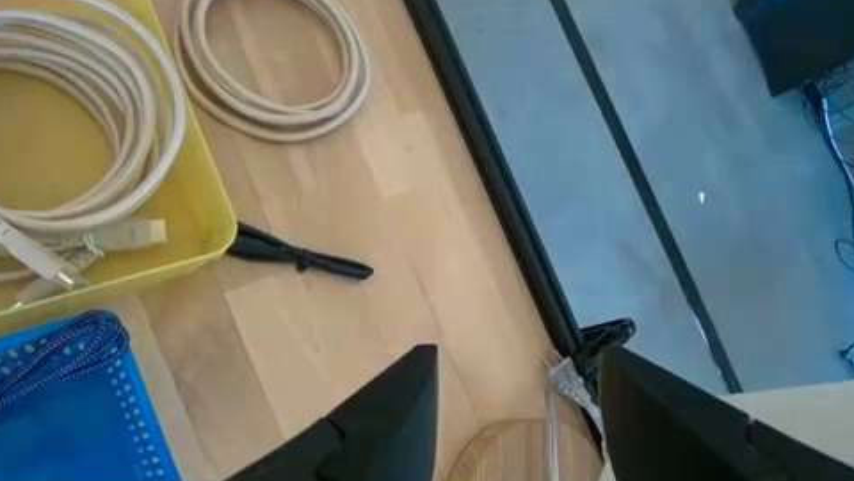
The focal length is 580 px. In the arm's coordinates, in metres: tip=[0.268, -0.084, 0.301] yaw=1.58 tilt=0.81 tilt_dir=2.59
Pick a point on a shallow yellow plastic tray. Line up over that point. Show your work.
Shallow yellow plastic tray: at (32, 159)
Where the gripper would land: (248, 425)
Offset right in the picture ≈ -0.144 m
Offset up in the picture ≈ 0.152 m
Picture right, in the arm's axes = (cos(yaw), sin(yaw)) = (cos(1.58), sin(1.58)) = (-0.009, 1.000)
Picture up, in the arm's axes = (-sin(yaw), cos(yaw)) = (-1.000, -0.009)
Move = offset right * picture right + offset up * picture up = -0.144 * (-0.009, 1.000) + 0.152 * (-1.000, -0.009) = (-0.151, -0.145) m
Goal = tip + move = (0.268, -0.084) + (-0.151, -0.145) = (0.117, -0.229) m
Length of the move = sqrt((-0.151)^2 + (-0.145)^2) = 0.209 m
Already lined up (within 0.02 m)? 0.209 >= 0.02, so no
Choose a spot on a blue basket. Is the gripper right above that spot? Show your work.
Blue basket: at (75, 437)
Where the gripper would land: (248, 425)
Offset right in the picture ≈ -0.094 m
Offset up in the picture ≈ -0.009 m
Picture right, in the arm's axes = (cos(yaw), sin(yaw)) = (cos(1.58), sin(1.58)) = (-0.009, 1.000)
Picture up, in the arm's axes = (-sin(yaw), cos(yaw)) = (-1.000, -0.009)
Move = offset right * picture right + offset up * picture up = -0.094 * (-0.009, 1.000) + (-0.009) * (-1.000, -0.009) = (0.010, -0.094) m
Goal = tip + move = (0.268, -0.084) + (0.010, -0.094) = (0.278, -0.178) m
Length of the move = sqrt(0.010^2 + (-0.094)^2) = 0.095 m
Lined up (within 0.02 m)? 0.095 >= 0.02, so no
